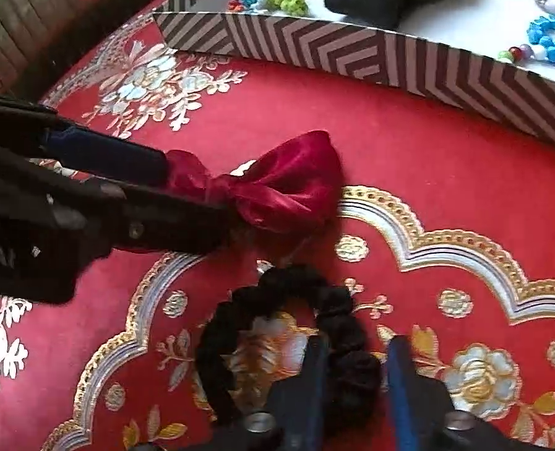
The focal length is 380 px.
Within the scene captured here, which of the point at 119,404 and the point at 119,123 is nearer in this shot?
the point at 119,404

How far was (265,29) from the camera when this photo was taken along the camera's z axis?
0.647ft

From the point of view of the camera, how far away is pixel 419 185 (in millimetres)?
153

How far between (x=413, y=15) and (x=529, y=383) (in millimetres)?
233

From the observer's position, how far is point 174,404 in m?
0.135

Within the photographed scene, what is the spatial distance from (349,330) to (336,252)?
3.5 centimetres

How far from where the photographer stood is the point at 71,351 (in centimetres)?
16.2

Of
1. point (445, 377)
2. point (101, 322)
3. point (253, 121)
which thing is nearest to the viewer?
point (445, 377)

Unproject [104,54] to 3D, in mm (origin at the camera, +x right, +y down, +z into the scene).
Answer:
(-177, -168, 325)

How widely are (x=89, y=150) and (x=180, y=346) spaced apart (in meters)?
0.093

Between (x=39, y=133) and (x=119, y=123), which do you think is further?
(x=119, y=123)

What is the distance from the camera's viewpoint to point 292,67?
0.716ft

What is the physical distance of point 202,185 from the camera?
159 mm

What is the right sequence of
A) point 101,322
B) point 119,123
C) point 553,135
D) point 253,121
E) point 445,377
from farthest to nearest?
point 119,123 → point 253,121 → point 101,322 → point 553,135 → point 445,377

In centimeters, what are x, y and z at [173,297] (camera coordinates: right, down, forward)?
(-4.6, 3.0, 15.9)

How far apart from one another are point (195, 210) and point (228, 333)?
0.047 metres

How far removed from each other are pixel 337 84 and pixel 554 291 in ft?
0.495

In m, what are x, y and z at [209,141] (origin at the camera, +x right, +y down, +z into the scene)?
(-0.038, -0.045, 0.202)

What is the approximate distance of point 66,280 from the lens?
0.080 m

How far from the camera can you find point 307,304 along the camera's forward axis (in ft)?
0.462

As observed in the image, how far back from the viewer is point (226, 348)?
0.135m

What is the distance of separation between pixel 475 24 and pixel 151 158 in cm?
21.4
